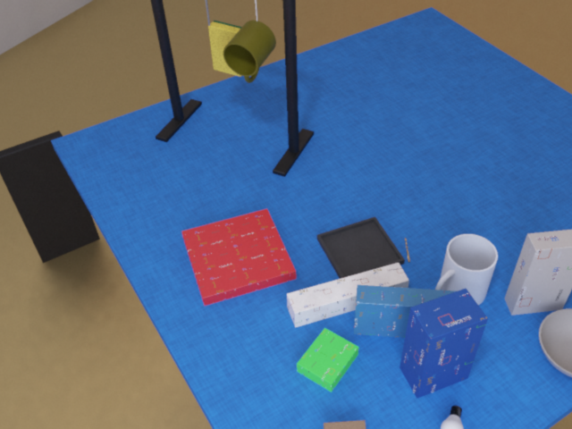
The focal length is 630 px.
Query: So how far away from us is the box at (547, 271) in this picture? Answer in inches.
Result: Looks like 40.2 inches.
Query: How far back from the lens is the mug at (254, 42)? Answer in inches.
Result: Roughly 47.0 inches from the viewpoint.
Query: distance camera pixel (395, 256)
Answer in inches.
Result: That's 47.4 inches.
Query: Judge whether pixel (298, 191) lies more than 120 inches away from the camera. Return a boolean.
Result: False
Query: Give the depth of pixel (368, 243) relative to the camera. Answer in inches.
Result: About 48.4 inches from the camera.
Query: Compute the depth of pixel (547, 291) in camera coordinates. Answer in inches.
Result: Close to 41.9 inches.
